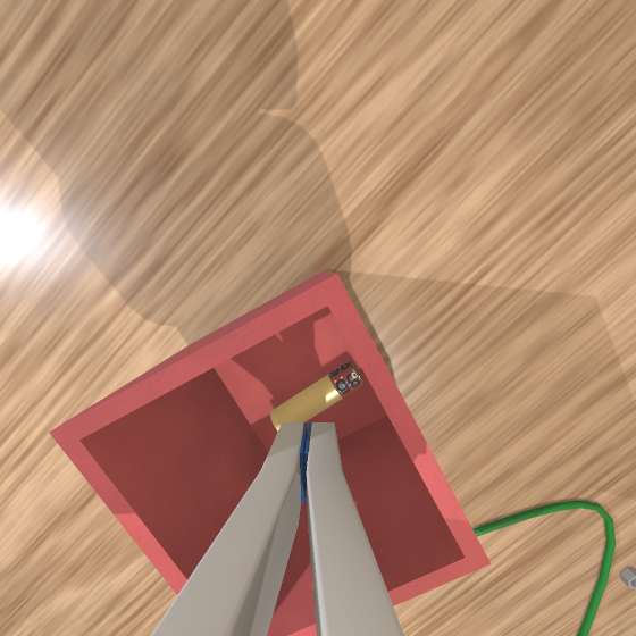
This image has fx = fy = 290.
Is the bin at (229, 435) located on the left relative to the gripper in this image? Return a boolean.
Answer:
true
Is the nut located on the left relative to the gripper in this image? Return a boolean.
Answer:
false
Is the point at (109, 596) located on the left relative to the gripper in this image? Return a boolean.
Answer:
true
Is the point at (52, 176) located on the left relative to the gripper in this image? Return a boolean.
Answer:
true
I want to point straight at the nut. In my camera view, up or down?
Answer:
The answer is down.
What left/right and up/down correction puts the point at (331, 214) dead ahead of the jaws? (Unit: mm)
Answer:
That's 9 millimeters right and 102 millimeters up.
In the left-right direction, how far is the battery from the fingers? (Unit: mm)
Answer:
Just about 4 millimeters right.
